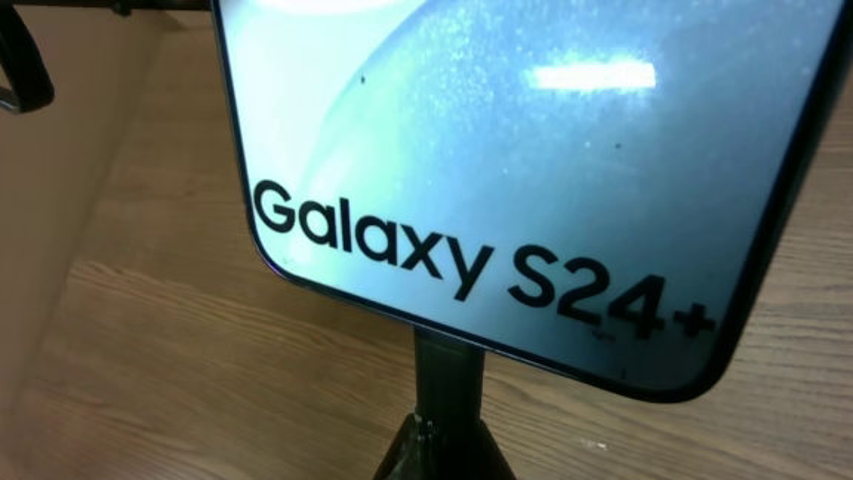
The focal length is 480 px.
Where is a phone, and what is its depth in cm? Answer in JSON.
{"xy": [523, 160], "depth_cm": 5.8}
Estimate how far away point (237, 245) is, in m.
0.571
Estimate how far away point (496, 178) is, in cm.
6.0
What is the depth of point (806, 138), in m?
0.047
